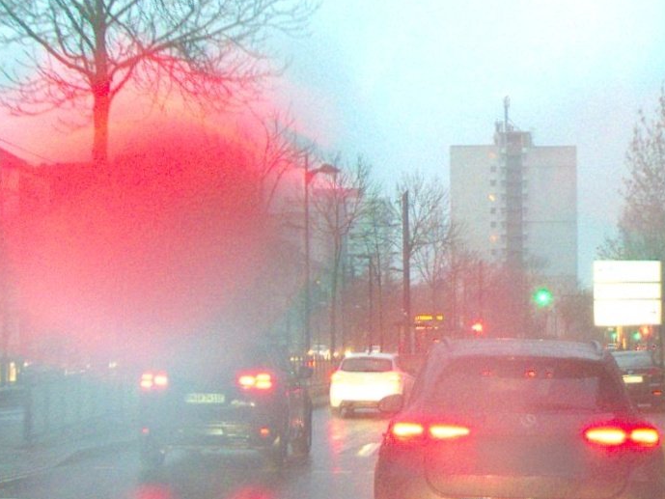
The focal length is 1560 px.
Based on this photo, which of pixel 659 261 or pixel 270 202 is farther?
pixel 659 261

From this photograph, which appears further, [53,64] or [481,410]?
[53,64]

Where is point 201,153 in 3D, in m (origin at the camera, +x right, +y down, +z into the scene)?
(-3.24, -2.27, 39.99)

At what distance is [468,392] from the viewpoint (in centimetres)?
891

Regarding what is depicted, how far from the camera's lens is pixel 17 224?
54787 millimetres

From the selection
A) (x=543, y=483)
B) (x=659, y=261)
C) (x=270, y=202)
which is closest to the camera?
(x=543, y=483)

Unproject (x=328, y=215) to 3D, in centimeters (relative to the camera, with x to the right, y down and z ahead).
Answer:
(-12, -103, 5149)

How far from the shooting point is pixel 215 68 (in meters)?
25.7

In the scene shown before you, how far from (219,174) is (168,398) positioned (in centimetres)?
2163

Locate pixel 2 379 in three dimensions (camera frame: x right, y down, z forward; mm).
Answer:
(-10965, 4204, 53812)

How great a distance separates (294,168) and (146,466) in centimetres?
2249

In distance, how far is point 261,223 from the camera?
134 feet

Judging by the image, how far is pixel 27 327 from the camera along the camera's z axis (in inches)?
2257

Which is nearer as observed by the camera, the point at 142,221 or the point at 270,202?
the point at 270,202

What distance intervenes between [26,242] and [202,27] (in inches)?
1009

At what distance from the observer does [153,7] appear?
79.4 feet

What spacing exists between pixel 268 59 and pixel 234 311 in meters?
7.67

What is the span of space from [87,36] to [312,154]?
42.8 ft

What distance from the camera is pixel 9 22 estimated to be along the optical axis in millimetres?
24862

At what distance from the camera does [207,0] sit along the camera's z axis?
24.3m

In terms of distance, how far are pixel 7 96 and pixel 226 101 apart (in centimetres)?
350

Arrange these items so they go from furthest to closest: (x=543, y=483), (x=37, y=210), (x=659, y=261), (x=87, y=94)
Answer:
1. (x=659, y=261)
2. (x=37, y=210)
3. (x=87, y=94)
4. (x=543, y=483)

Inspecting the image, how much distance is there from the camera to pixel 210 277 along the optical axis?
63.6ft
